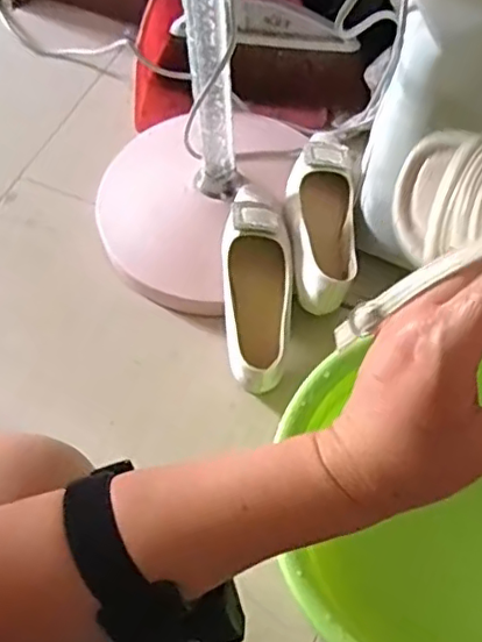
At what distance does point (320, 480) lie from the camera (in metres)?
0.286

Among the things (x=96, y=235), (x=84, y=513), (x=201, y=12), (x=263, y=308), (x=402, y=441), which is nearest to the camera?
(x=402, y=441)

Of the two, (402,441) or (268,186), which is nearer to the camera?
(402,441)

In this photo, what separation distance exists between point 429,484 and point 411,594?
0.593 meters

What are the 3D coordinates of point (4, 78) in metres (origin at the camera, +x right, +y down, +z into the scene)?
(-0.371, -0.381, 1.066)

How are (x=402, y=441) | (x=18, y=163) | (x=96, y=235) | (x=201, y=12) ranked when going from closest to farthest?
(x=402, y=441) → (x=201, y=12) → (x=96, y=235) → (x=18, y=163)

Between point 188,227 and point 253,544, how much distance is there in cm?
61.2

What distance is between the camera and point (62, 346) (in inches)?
31.87

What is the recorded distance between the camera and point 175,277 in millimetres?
850

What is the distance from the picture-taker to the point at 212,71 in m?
0.708

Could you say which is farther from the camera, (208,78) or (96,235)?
(96,235)

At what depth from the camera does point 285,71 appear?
0.964m

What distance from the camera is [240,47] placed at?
931mm

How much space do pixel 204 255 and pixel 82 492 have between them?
1.865 feet

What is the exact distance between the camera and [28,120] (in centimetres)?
102.0

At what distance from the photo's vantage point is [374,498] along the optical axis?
281 millimetres

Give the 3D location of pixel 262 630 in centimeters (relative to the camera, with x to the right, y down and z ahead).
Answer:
(2.2, 30.9, 65.6)

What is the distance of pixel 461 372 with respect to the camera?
0.861 feet

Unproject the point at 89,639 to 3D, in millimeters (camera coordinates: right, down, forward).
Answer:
(-69, 144, 302)

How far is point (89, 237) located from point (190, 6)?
1.090ft

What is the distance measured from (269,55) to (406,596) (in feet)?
2.443

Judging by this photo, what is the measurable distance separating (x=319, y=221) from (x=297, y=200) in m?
0.047

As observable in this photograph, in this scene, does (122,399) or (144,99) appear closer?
(122,399)
